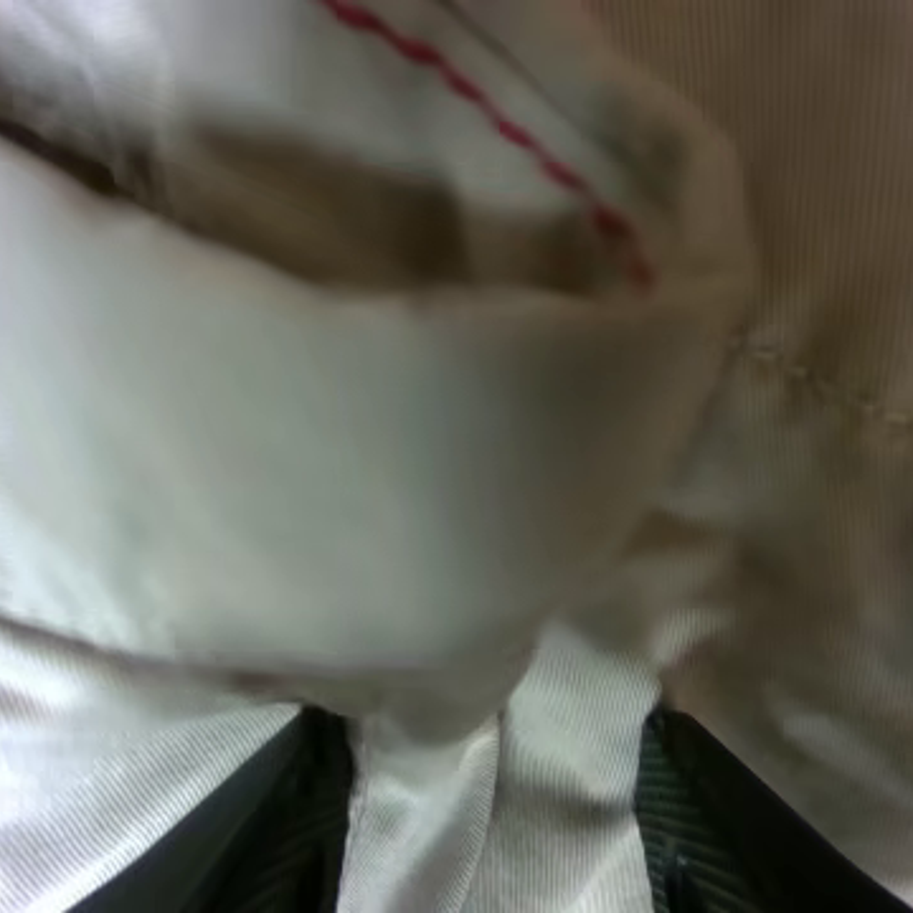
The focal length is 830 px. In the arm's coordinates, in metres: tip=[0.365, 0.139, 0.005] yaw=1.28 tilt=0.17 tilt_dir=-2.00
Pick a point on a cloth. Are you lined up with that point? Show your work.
Cloth: at (559, 371)
Spot straight below the gripper: (502, 707)
Error right in the picture ≈ 0.006 m
Error up in the picture ≈ 0.043 m
Picture right, in the arm's axes = (cos(yaw), sin(yaw)) = (cos(1.28), sin(1.28)) = (0.287, 0.958)
Picture up, in the arm's axes = (-sin(yaw), cos(yaw)) = (-0.958, 0.287)
Move = error right × picture right + error up × picture up = 0.006 × (0.287, 0.958) + 0.043 × (-0.958, 0.287) = (-0.039, 0.018) m
Goal = tip + move = (0.365, 0.139) + (-0.039, 0.018) = (0.326, 0.157) m
Distance to move = √((-0.039)² + 0.018²) = 0.043 m
Lined up (within 0.02 m)? 0.043 ≥ 0.02, so no
